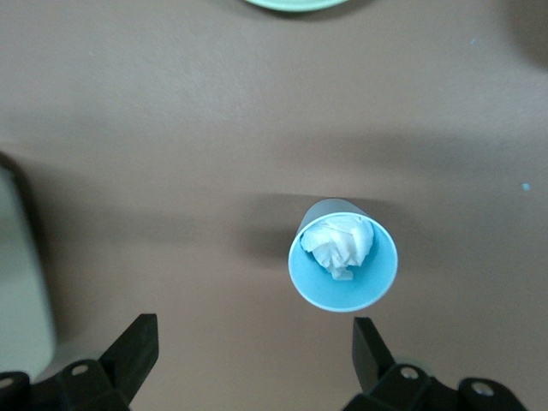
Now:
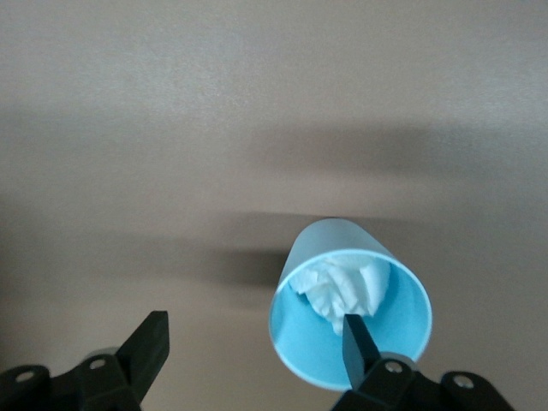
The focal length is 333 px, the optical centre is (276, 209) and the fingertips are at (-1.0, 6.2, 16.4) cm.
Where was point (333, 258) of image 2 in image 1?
[333, 224]
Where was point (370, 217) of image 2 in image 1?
[362, 198]
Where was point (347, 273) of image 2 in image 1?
[342, 235]
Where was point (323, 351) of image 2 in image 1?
[326, 290]
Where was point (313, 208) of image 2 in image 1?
[319, 191]
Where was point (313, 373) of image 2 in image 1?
[320, 302]
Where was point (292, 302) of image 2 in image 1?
[303, 258]
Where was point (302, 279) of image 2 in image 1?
[310, 240]
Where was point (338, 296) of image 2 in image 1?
[336, 252]
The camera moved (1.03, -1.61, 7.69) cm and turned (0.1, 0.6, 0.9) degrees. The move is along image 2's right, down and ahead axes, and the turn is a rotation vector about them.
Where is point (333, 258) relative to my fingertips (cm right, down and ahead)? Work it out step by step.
Same point in image 1: (333, 224)
Lens distortion: small
Corrected for the turn = (333, 224) rotated by (-0.1, -0.6, -0.9) degrees = (330, 224)
Shift in y = 224 − 258 = -34 px
Pixels from centre = 224 − 209 = 15 px
Depth = (focal length × move down − pixels from centre × move ahead) ÷ shift = (333 × (-1.61) − 15 × 7.69) ÷ (-34) = (-536.13 − 115.35) ÷ (-34) = -651.48 ÷ (-34) = 19.2 cm
Right of the camera = (x − centre x) × depth ÷ focal length = (333 − 276) × 19.2 ÷ 333 = 3.3 cm
Down from the camera = (y − centre y) × depth ÷ focal length = (258 − 209) × 19.2 ÷ 333 = 2.8 cm
Offset = (right, down, depth) − fingertips = (3.3, 2.8, 19.2) − (-1.0, 6.2, 16.4) = (4.3, -3.4, 2.8) cm
Between the fingers? no
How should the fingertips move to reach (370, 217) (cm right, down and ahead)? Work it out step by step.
Same point in image 1: (362, 198)
Lens distortion: small
Corrected for the turn = (362, 198) rotated by (-0.1, -0.6, -0.9) degrees = (358, 197)
Shift in y = 197 − 217 = -20 px
Pixels from centre = 197 − 209 = -12 px
Depth = (focal length × move down − pixels from centre × move ahead) ÷ shift = (333 × (-1.61) − (-12) × 7.69) ÷ (-20) = (-536.13 − (-92.28)) ÷ (-20) = -443.85 ÷ (-20) = 22.2 cm
Right of the camera = (x − centre x) × depth ÷ focal length = (370 − 276) × 22.2 ÷ 333 = 6.3 cm
Down from the camera = (y − centre y) × depth ÷ focal length = (217 − 209) × 22.2 ÷ 333 = 0.5 cm
Offset = (right, down, depth) − fingertips = (6.3, 0.5, 22.2) − (-1.0, 6.2, 16.4) = (7.3, -5.7, 5.8) cm
Between the fingers? no
